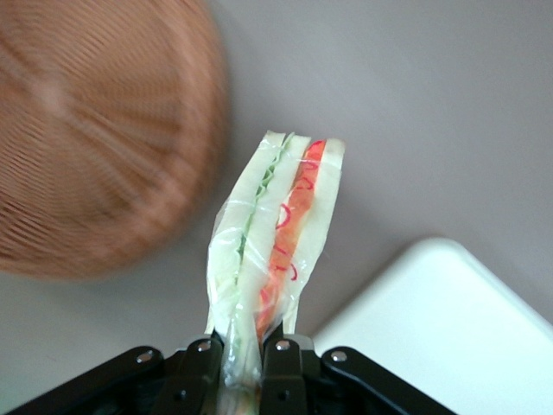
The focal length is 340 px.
What's the length of the vector from point (x=394, y=67) to the wrapped wedge near (x=276, y=238)? Answer in centimetres. Digits only.
19.6
I want to know how far the wrapped wedge near (x=276, y=238) is from the camera. Answer in centimetres. Digits only.
14.1
What's the z-distance of point (x=337, y=67) from the camera? Answer in centimetres. Digits only.
26.5
Is the separation between point (x=53, y=162) and the camera under 37cm?
Yes.
Which sits in front relative to the camera, point (x=80, y=22) or point (x=324, y=212)?
point (x=324, y=212)
Which of point (x=199, y=118) and point (x=253, y=365) is the camera farther from?
point (x=199, y=118)
How far off is point (x=337, y=67) from point (x=199, y=118)? Answer in centimetres. Digits only.
11.6
